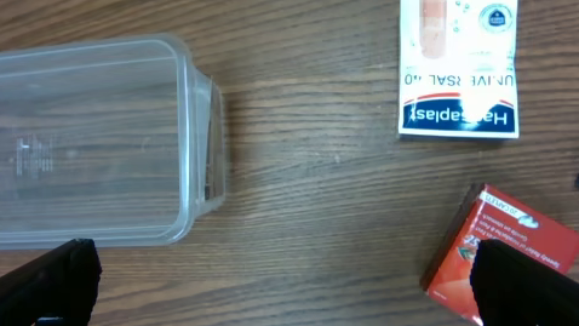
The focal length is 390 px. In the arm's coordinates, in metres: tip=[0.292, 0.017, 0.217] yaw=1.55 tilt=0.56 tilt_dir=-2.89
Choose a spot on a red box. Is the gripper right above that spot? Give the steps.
Red box: at (492, 216)
Where the gripper would land: (328, 191)
Gap right in the picture: about 0.111 m
Gap up in the picture: about -0.012 m
Picture right, in the arm's axes = (cos(yaw), sin(yaw)) = (cos(1.55), sin(1.55)) = (0.021, 1.000)
Picture up, in the arm's axes = (-sin(yaw), cos(yaw)) = (-1.000, 0.021)
Move = gap right * picture right + gap up * picture up = 0.111 * (0.021, 1.000) + (-0.012) * (-1.000, 0.021) = (0.014, 0.111) m
New position = tip + move = (0.292, 0.017) + (0.014, 0.111) = (0.306, 0.128) m
Length of the move = sqrt(0.014^2 + 0.111^2) = 0.112 m
Lined up (within 0.02 m)? 0.112 >= 0.02, so no
